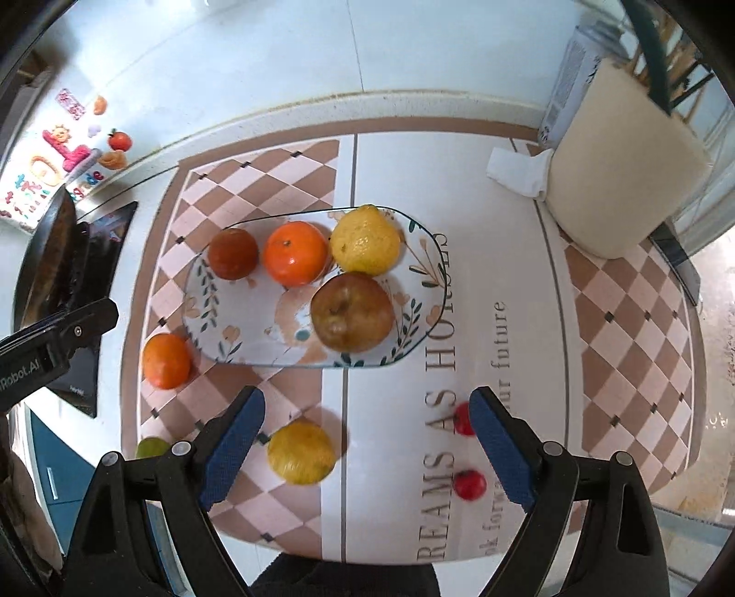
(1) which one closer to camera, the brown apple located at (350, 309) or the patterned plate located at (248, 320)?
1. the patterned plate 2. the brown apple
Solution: 2
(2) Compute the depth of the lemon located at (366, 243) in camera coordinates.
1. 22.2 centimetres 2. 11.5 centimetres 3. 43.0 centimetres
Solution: 1
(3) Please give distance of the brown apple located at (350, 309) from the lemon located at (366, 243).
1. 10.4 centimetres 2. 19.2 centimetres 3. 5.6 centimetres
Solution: 3
